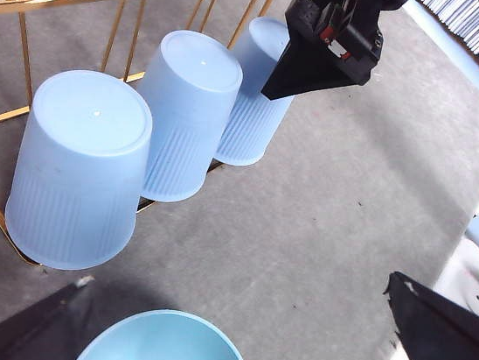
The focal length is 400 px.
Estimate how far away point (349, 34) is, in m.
0.237
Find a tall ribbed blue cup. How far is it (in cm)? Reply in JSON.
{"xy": [255, 118], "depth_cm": 33.0}
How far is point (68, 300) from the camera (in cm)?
10.6
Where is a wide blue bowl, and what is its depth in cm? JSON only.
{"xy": [156, 355], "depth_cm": 27.9}
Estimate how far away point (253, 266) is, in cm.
37.4
